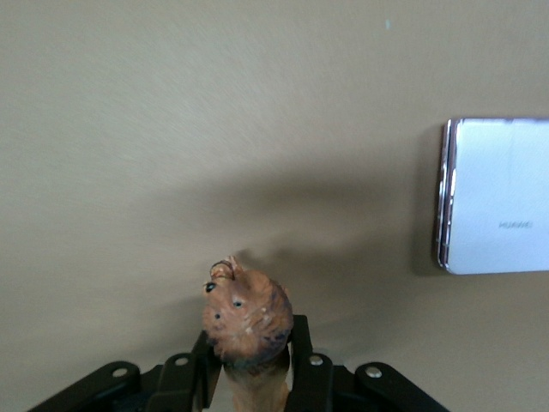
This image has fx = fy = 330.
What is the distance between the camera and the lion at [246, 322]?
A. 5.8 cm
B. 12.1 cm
B

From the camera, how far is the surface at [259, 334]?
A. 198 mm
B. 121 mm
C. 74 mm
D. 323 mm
B

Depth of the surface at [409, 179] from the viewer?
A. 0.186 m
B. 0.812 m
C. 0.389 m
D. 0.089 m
A

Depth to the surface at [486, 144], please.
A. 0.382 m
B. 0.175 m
B

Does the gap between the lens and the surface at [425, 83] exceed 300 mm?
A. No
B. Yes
A

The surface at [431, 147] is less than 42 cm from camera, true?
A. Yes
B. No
A

